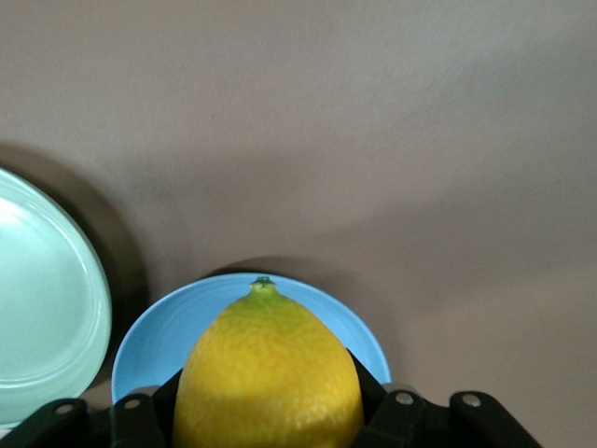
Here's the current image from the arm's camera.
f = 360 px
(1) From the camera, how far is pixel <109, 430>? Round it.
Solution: Its depth is about 10 cm.
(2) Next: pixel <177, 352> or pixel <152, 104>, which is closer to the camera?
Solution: Pixel <152, 104> is closer to the camera.
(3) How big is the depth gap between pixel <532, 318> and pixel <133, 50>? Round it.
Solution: 5 cm, approximately.
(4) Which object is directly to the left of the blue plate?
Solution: The mint green plate.
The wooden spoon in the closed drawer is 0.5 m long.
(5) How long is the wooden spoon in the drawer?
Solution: The wooden spoon is 0.5 m long.
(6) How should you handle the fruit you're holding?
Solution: Grip it firmly enough that it doesn't slip, but gently so you don't bruise or squash it.
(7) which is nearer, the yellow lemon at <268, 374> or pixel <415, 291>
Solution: Looks like the yellow lemon at <268, 374>.
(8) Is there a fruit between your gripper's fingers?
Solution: Yes, there's a lemon between my gripper's fingers.
